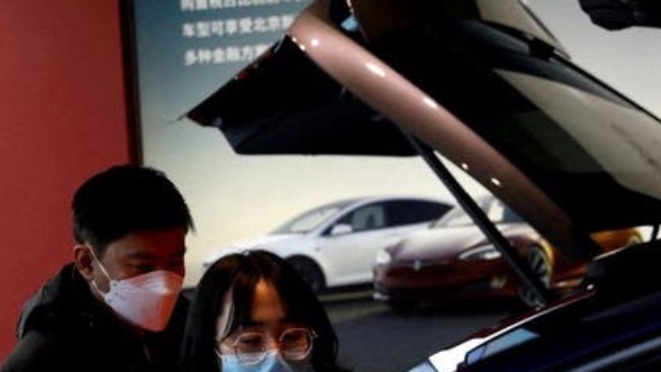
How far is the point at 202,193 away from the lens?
13.9 ft

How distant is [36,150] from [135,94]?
0.36m

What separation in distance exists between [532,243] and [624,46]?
1.99 ft

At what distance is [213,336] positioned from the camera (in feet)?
7.52

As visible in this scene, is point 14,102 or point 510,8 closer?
point 510,8

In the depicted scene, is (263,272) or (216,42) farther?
(216,42)

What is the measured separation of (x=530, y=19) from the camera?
8.14 ft

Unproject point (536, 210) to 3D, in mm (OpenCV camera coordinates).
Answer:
(296, 35, 2016)

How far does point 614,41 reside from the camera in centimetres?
397

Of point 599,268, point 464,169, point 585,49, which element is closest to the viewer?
point 599,268

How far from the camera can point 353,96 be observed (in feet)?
7.12

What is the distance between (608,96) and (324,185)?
1.61 m

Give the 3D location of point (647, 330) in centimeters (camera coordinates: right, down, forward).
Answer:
(30, 14, 132)

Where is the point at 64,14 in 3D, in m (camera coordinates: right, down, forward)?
(-0.82, -0.53, 4.31)

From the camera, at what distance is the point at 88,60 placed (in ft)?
14.1

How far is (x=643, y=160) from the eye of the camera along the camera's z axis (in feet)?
7.88

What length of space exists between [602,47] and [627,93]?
0.48 feet

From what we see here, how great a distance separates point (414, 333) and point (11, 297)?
1.30 m

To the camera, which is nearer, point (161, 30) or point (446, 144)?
point (446, 144)

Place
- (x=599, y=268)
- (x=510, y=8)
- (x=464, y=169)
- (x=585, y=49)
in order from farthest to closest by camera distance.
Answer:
1. (x=585, y=49)
2. (x=510, y=8)
3. (x=464, y=169)
4. (x=599, y=268)

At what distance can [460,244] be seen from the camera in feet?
13.1

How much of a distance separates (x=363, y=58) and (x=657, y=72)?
81.3 inches

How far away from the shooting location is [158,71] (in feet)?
14.0
